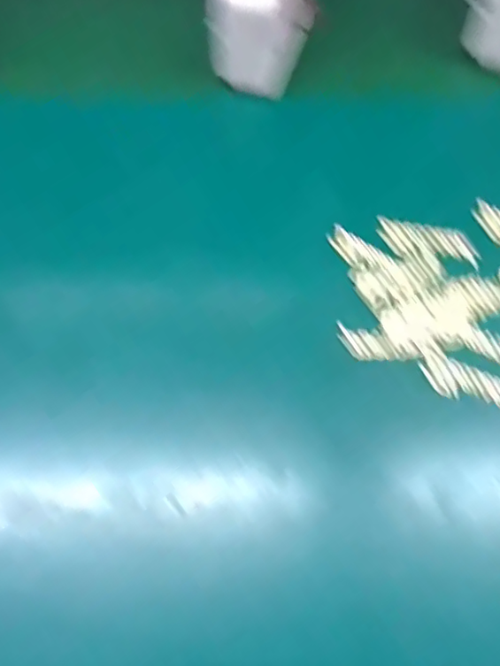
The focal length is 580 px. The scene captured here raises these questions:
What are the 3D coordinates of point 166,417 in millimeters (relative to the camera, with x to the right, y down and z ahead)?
(-101, 102, 705)

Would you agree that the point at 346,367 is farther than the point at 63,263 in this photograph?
Yes

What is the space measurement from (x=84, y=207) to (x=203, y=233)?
13.7 centimetres

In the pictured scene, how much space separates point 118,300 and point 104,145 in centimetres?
17.4

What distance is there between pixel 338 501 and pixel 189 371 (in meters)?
0.236

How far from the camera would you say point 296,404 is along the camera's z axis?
71.5cm

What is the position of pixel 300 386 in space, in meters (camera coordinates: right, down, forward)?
(0.062, 0.066, 0.716)

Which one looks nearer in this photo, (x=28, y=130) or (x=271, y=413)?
(x=28, y=130)

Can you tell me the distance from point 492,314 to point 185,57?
1.182ft

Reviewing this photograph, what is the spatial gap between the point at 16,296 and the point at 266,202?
0.289 m

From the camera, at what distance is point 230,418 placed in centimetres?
71.8

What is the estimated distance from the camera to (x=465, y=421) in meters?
0.662

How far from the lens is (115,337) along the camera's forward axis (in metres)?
0.674

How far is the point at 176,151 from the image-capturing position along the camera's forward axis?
60.1 centimetres

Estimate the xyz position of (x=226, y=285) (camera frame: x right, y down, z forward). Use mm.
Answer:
(-28, -57, 694)

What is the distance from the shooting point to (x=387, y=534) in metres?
0.655

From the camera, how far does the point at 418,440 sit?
0.679 m

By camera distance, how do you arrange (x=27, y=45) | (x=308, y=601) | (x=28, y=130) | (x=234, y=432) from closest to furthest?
(x=28, y=130) → (x=27, y=45) → (x=308, y=601) → (x=234, y=432)

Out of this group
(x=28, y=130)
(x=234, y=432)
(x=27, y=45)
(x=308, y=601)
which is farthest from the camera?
(x=234, y=432)

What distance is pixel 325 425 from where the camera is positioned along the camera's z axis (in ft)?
2.323

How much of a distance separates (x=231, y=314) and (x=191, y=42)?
0.296 m

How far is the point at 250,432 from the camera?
71.6cm

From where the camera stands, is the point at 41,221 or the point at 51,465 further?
the point at 51,465
